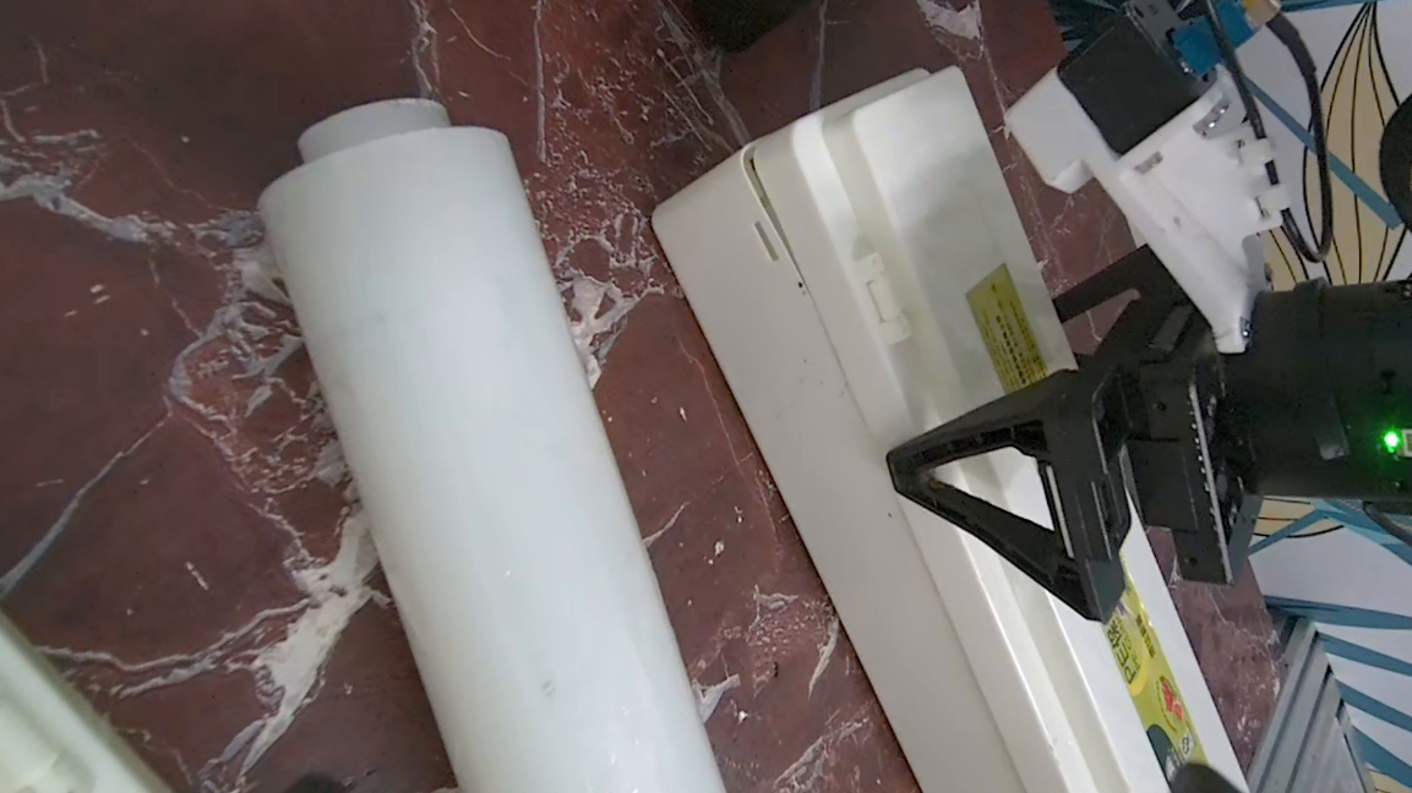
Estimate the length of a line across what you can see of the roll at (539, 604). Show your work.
Real size: about 6.4 cm
Opposite edges: (412, 648), (650, 567)
Size in the image = sqrt((650 - 412)^2 + (648 - 567)^2) = 251 px
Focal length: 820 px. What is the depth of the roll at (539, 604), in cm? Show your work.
Distance from the camera = focal length * real size / size in the image = 820 * 6.4 / 251 = 20.9 cm
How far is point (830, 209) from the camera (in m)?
0.27
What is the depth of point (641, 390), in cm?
31.3
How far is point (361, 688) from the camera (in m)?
0.24
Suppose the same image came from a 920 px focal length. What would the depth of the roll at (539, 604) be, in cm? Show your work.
Distance from the camera = focal length * real size / size in the image = 920 * 6.4 / 251 = 23.5 cm
